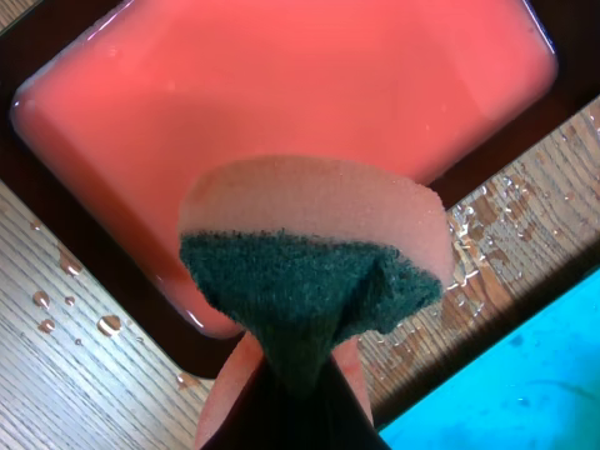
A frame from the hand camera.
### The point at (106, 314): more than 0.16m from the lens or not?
Yes.

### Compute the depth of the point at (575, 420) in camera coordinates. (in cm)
27cm, roughly.

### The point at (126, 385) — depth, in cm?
Maybe 24cm.

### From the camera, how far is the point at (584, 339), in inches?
Depth: 10in.

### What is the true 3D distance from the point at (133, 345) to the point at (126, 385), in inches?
Just about 1in.

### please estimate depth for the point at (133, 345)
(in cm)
Approximately 24cm.

